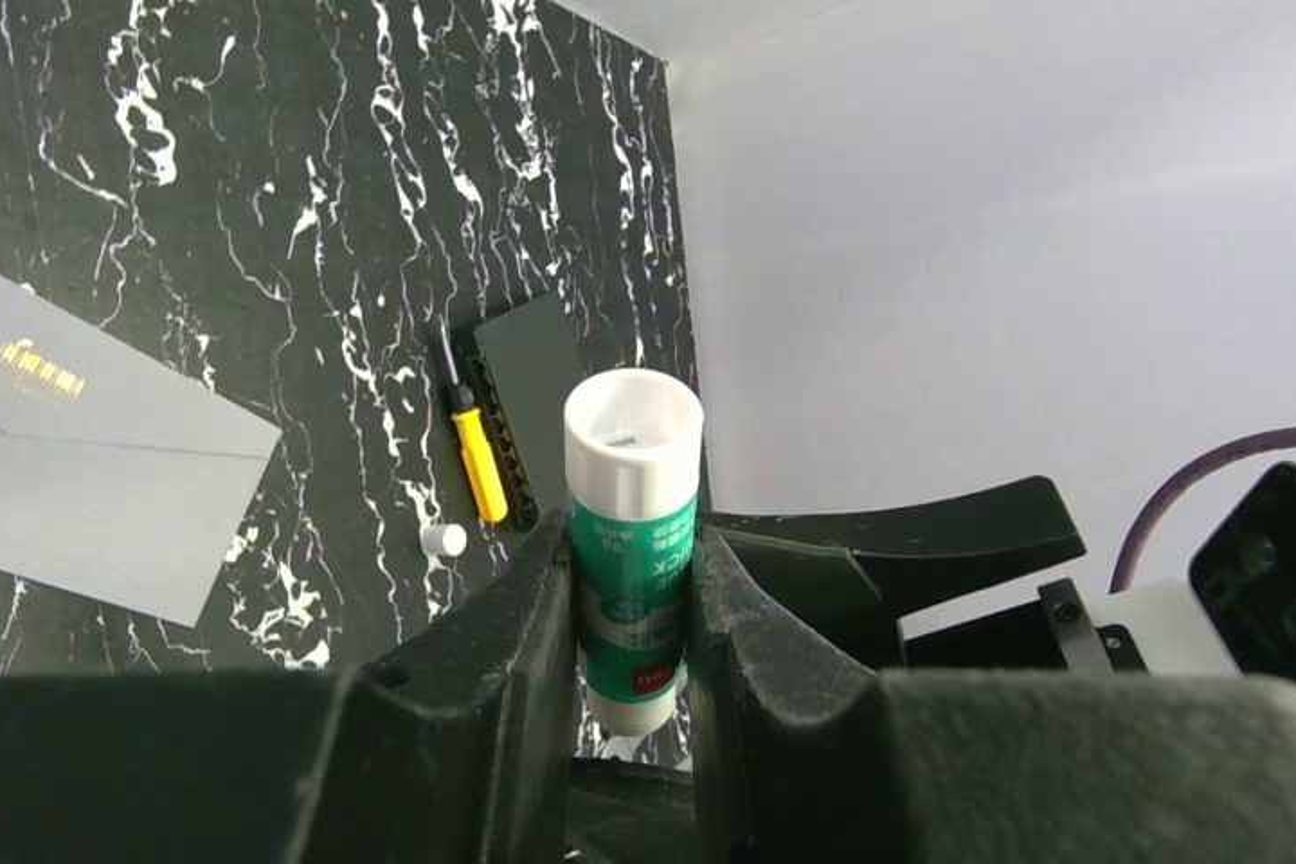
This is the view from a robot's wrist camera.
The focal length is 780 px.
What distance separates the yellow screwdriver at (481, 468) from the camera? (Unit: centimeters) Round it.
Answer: Maybe 53 cm.
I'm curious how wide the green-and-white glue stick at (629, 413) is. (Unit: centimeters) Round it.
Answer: Probably around 2 cm.
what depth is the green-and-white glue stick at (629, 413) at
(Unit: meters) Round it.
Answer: Estimated at 0.11 m.
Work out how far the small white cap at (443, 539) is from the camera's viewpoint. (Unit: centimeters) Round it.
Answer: 50 cm from the camera.
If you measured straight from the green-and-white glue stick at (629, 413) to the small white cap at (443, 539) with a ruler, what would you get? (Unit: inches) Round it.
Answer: Roughly 16 in.
